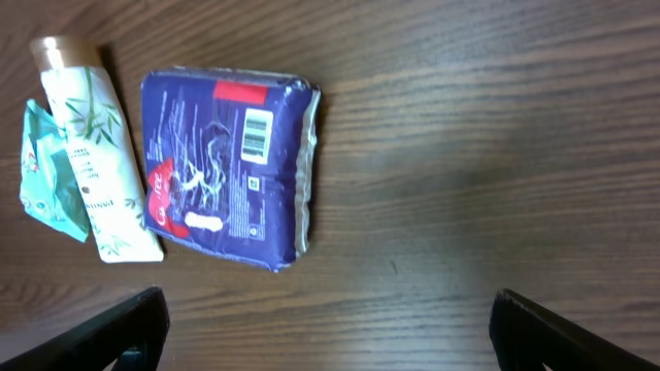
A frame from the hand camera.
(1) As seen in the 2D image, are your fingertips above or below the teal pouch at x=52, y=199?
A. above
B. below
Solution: B. below
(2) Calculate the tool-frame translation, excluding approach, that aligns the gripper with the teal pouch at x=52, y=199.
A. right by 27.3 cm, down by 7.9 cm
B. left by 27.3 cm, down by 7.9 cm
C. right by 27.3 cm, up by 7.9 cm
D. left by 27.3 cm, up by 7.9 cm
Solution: B. left by 27.3 cm, down by 7.9 cm
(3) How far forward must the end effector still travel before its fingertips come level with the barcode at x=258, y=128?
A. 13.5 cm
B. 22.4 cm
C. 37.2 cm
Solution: A. 13.5 cm
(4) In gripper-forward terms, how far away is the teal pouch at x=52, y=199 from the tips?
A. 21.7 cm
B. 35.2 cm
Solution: A. 21.7 cm
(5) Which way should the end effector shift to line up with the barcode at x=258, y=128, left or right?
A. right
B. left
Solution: B. left
